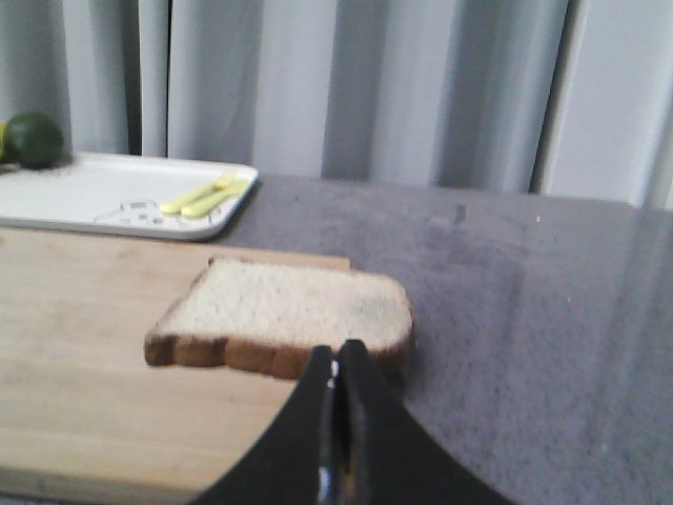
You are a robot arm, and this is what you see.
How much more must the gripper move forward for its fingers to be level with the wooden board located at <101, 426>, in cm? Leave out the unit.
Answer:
8.6
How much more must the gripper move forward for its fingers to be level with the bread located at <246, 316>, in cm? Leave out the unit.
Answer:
16.0
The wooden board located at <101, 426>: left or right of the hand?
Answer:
left
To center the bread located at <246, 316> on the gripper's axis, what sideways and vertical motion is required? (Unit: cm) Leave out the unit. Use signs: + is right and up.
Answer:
[-5.3, -7.2]
